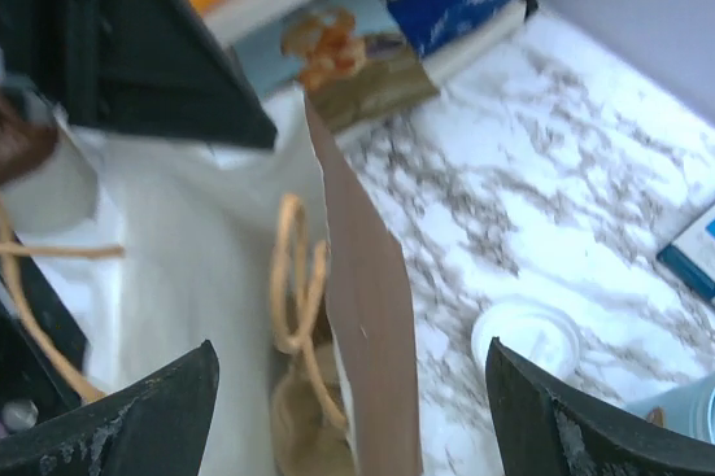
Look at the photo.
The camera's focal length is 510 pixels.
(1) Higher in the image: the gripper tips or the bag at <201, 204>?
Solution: The bag at <201, 204>.
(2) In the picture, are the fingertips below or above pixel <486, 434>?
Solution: Above.
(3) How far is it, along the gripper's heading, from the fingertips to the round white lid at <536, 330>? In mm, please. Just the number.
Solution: 196
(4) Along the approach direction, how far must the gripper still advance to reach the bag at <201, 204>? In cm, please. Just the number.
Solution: 15.8
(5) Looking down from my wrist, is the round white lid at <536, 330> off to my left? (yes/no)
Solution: No.
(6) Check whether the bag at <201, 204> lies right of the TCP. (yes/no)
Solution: No.
